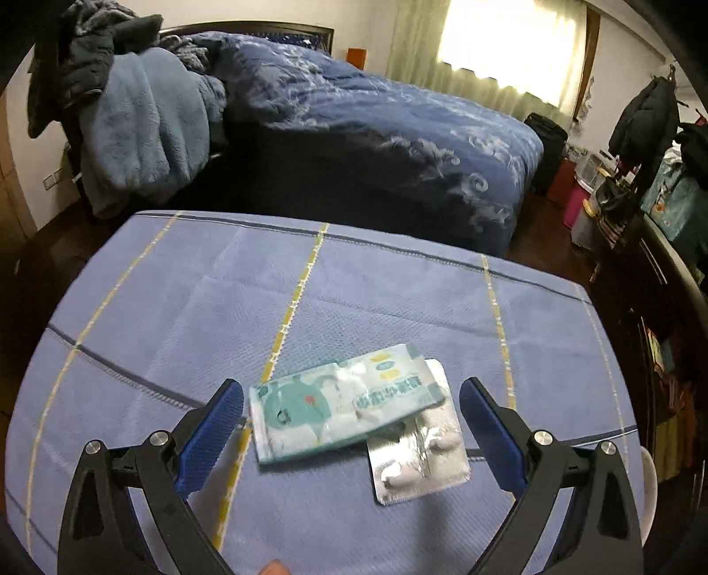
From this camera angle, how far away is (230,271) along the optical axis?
0.635 feet

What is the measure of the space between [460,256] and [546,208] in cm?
234.6

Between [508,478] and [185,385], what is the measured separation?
162 mm

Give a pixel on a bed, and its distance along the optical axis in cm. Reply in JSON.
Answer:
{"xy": [376, 120], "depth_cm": 37.6}

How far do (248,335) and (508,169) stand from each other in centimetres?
43.3

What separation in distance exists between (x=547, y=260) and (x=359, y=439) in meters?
1.624

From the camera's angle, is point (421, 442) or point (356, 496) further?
point (421, 442)

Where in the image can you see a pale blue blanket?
(142, 128)

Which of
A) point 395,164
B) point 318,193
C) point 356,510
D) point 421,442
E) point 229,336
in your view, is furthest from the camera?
point 318,193

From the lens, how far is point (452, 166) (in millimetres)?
337

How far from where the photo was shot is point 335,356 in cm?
16.0

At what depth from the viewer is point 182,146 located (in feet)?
1.284

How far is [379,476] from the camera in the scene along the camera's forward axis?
11.6 centimetres

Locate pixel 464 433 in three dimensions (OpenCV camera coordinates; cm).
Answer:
(6.7, 7.6, 13.6)

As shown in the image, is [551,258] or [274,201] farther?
[551,258]

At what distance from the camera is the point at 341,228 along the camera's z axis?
244 millimetres

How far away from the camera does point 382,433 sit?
0.432ft

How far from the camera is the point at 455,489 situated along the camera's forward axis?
0.114 metres

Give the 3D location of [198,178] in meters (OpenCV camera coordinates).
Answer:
(-0.342, -0.286, 0.499)
